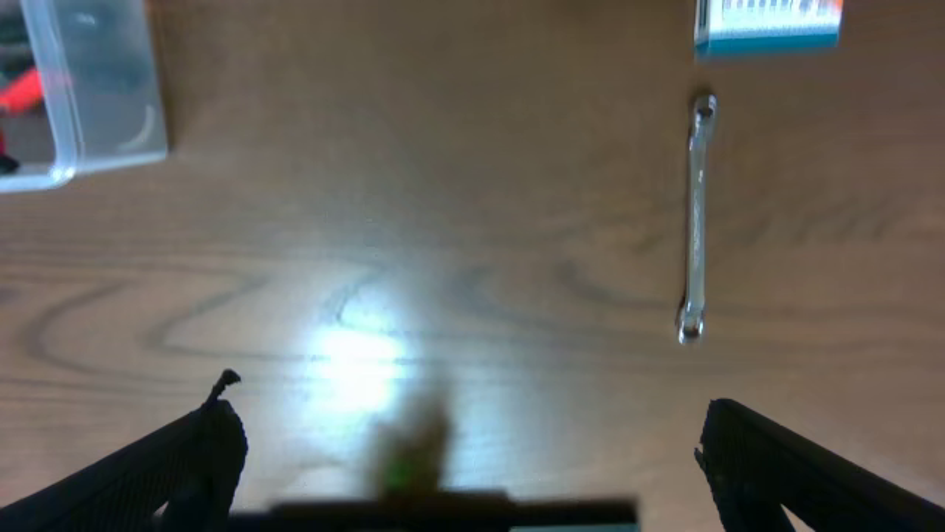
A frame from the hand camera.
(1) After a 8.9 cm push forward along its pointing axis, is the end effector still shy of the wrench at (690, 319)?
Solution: Yes.
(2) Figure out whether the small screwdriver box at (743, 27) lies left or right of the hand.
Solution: Right.
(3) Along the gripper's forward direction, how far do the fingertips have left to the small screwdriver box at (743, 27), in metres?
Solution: Roughly 0.239 m.
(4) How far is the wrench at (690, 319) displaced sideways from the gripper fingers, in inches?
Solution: Right 6.1 in.
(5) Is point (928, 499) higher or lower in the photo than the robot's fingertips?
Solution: Lower.
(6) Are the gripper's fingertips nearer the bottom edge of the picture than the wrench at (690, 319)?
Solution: Yes.
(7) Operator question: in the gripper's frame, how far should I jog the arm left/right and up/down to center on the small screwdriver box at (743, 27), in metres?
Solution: Right 0.159 m, then up 0.082 m.
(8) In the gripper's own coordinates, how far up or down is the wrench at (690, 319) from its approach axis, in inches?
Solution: Down 4.1 in.
